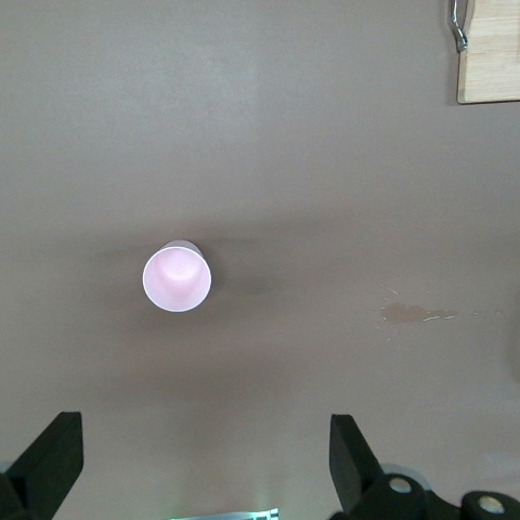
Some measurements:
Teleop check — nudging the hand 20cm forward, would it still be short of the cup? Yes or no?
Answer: Yes
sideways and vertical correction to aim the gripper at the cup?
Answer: 6.4cm left, 1.0cm up
